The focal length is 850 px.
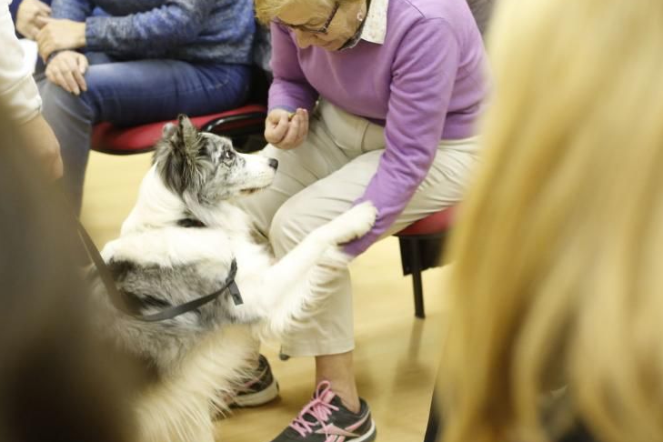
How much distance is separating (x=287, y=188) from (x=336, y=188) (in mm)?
248

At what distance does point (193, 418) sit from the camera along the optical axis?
1967 millimetres

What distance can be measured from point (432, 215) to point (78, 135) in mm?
1073

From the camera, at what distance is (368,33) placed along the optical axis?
188cm

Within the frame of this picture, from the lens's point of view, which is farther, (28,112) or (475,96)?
(475,96)

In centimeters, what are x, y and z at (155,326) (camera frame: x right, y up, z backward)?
(-39, -23, -189)

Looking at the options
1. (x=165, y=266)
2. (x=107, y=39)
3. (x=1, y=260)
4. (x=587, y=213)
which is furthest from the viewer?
(x=107, y=39)

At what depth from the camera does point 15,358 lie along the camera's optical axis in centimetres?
44

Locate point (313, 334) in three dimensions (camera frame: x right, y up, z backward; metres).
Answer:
(-0.04, -0.28, -2.10)

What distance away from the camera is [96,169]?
163 inches

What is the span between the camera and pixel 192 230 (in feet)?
6.80

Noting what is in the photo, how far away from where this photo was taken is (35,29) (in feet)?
9.05

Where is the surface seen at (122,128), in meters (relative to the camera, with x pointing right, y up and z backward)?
(-0.63, 0.28, -2.55)

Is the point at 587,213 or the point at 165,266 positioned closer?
the point at 587,213

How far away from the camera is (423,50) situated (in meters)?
1.85

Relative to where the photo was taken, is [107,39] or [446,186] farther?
[107,39]

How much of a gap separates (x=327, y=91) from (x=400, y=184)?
1.13 feet

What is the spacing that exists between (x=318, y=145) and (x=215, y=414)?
0.73 m

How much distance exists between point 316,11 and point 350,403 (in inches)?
37.9

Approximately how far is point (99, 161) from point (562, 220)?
3.95 meters

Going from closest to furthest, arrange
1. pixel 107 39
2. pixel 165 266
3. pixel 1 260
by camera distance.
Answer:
pixel 1 260, pixel 165 266, pixel 107 39

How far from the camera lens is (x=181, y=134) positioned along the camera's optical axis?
2047mm

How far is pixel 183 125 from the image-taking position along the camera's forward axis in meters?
2.04
